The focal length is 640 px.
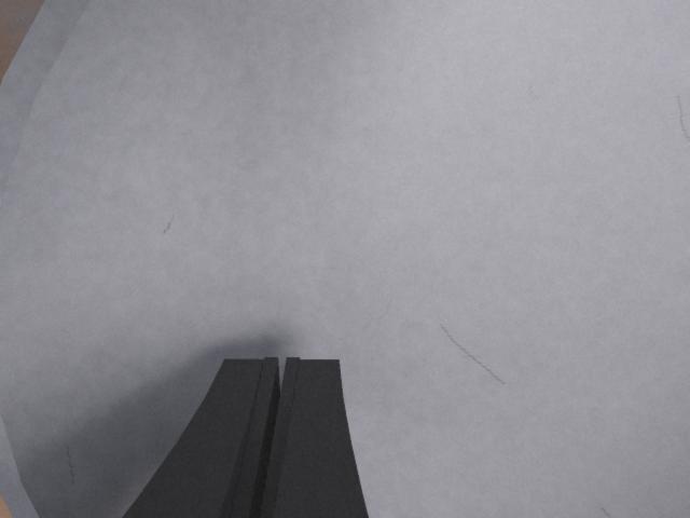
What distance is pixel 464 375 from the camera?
0.105 meters

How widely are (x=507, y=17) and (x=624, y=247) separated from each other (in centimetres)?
3.9

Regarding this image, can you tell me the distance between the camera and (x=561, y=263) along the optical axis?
97 millimetres

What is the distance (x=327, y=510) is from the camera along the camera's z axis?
0.197 ft

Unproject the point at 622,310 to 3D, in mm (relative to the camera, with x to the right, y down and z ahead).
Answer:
(44, 8, 100)

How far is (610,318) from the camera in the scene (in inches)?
3.98

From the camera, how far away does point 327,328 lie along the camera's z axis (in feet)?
0.333

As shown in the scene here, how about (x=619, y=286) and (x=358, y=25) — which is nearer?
(x=358, y=25)

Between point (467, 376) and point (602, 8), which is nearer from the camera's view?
point (602, 8)

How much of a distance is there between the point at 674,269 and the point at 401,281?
1.65 inches

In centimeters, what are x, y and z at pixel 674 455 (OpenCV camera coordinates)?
(5.6, 3.3, 10.7)

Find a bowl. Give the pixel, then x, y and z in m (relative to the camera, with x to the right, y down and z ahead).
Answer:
(354, 239), at (0.001, -0.003, 0.096)

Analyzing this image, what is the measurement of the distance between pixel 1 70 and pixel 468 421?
0.296ft

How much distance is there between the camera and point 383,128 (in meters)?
0.090

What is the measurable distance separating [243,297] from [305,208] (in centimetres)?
1.6

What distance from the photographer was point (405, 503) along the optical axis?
0.110 metres

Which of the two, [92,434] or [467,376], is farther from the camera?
[467,376]

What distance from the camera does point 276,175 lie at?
0.089 metres
